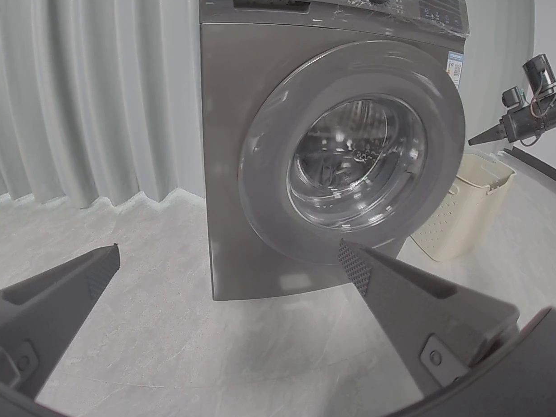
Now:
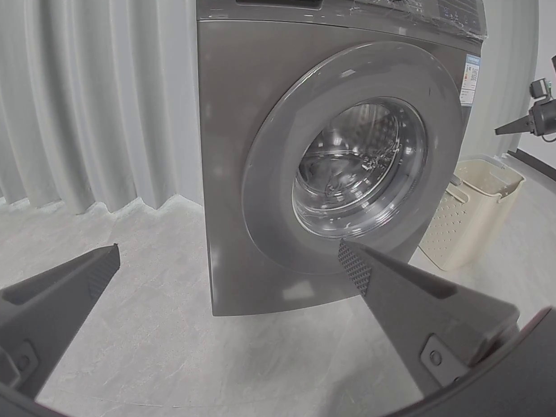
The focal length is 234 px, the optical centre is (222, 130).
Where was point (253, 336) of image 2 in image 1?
[251, 320]
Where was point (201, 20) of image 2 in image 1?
[203, 23]
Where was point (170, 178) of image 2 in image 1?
[172, 172]
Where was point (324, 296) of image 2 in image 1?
[320, 283]
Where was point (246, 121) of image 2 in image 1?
[243, 111]
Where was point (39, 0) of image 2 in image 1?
[48, 1]
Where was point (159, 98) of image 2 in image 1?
[162, 95]
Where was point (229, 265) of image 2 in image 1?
[228, 247]
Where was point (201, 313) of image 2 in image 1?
[202, 299]
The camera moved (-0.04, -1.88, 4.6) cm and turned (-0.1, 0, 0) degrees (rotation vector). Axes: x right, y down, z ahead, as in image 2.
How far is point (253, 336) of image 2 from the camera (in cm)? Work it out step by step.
Match in image 1: (251, 320)
Lens distortion: too large to triangulate
Depth ≈ 49.1 cm
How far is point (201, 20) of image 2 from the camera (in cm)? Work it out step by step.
Match in image 1: (203, 23)
Lens distortion: too large to triangulate
Depth ≈ 28.9 cm
